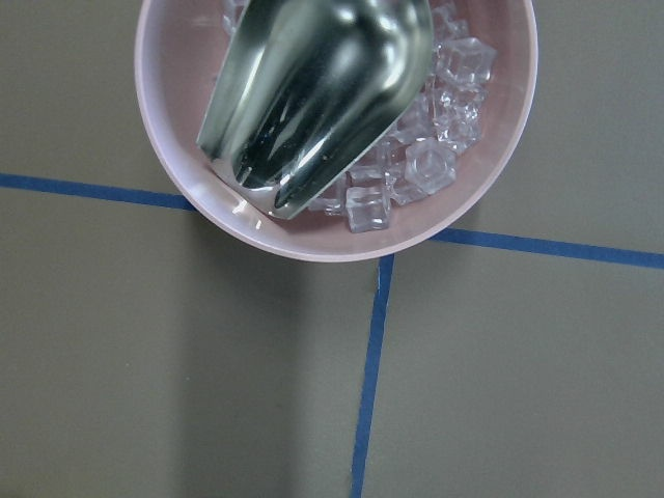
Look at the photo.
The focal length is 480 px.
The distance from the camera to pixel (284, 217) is 0.275 m.
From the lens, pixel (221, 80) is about 0.257 m away.
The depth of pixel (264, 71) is 0.253 m.
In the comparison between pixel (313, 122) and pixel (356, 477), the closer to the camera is pixel (313, 122).
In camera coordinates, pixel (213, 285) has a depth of 0.348 m.
